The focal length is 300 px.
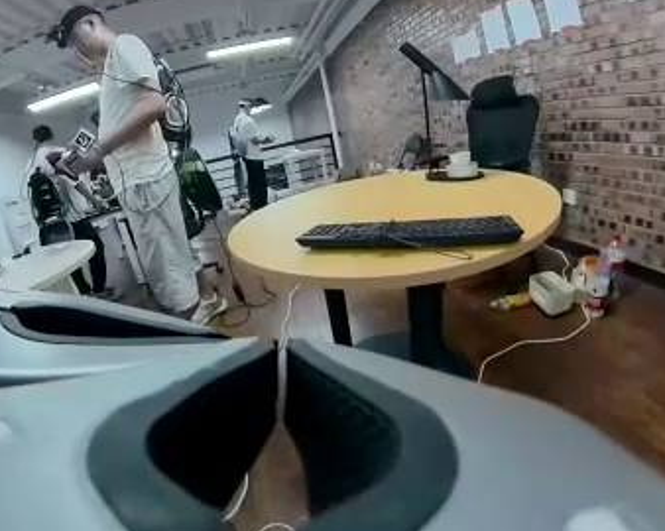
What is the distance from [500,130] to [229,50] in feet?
11.526

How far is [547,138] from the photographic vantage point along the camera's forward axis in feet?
5.355

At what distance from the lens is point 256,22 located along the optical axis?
3427 mm

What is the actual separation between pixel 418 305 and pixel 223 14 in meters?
3.553

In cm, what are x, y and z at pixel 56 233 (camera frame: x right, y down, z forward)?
(-209.0, -13.2, 170.1)

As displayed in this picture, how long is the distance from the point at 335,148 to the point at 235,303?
397.4cm

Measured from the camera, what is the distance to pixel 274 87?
4.545 meters

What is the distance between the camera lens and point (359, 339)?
161.2cm

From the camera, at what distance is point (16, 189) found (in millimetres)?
2842

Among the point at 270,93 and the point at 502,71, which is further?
the point at 270,93

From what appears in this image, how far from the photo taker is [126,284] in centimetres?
252.0

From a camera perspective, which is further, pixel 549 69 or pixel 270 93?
pixel 270 93

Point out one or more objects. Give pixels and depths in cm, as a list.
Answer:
- keyboard [410,235]: 56.8 cm

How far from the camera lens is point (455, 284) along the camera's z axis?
1851mm

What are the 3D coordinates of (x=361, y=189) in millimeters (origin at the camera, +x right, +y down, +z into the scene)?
(120, -300, 1178)

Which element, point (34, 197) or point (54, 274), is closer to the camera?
point (54, 274)

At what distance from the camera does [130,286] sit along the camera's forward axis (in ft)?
8.094

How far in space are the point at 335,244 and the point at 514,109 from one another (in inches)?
60.60
